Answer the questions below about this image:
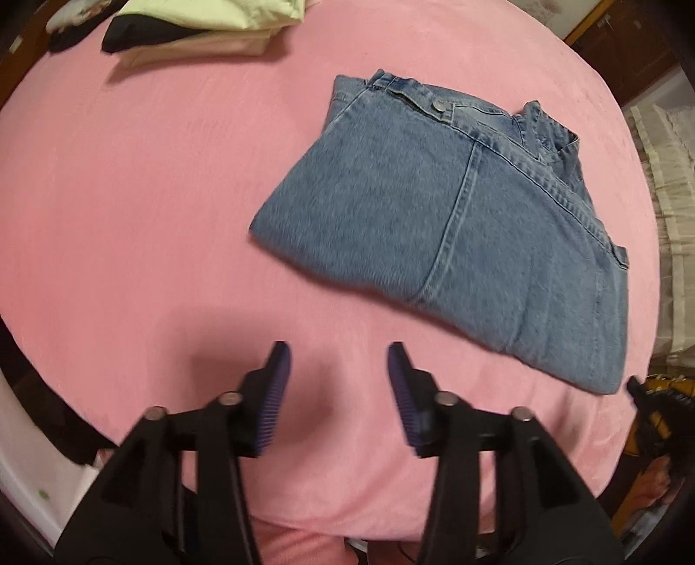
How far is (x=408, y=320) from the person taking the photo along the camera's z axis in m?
0.279

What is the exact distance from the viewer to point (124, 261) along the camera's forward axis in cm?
26.0

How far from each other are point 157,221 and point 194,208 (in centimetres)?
5.7

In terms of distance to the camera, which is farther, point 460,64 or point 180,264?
point 460,64

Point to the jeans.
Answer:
(460, 226)

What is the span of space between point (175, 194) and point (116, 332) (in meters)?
0.194

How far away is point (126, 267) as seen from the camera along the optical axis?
25.9 centimetres

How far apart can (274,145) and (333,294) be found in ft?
0.664

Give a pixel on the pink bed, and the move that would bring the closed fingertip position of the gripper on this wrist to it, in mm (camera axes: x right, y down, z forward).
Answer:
[130,217], offset (-286, -120, 138)

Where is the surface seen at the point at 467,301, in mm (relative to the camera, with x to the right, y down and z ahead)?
(134, 23, 265)

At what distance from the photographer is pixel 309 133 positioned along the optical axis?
0.306 metres

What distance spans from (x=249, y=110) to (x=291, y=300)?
0.276 meters

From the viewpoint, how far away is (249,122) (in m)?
0.304

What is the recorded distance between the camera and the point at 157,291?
0.262 m

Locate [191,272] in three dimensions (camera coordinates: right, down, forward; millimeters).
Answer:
(-173, -9, 271)

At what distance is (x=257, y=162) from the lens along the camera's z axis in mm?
296

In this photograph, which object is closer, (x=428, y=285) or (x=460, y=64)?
(x=428, y=285)

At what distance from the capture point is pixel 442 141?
0.297 metres
